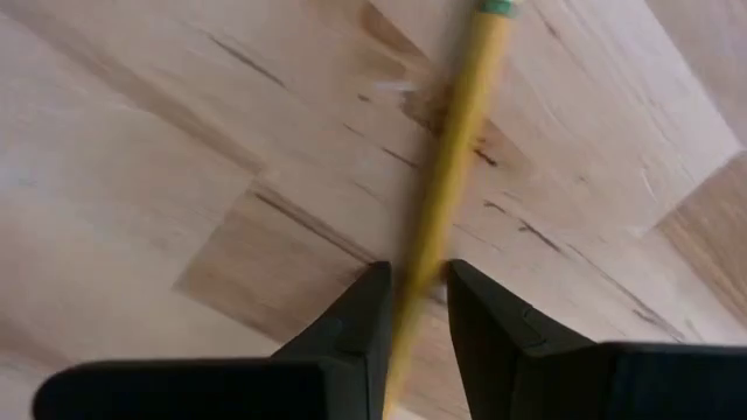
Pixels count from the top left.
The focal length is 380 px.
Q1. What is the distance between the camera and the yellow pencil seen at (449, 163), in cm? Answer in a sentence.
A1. Measured from the camera, the yellow pencil seen at (449, 163) is 9.7 cm away.

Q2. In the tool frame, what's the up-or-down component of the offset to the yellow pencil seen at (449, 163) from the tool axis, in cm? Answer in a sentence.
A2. To bring the jaws onto the yellow pencil seen at (449, 163) vertically in the wrist view, the gripper should travel 3.3 cm up.

